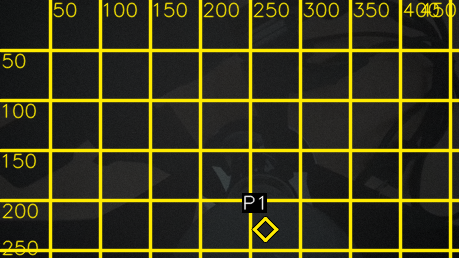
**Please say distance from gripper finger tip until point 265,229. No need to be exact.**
approx 5cm

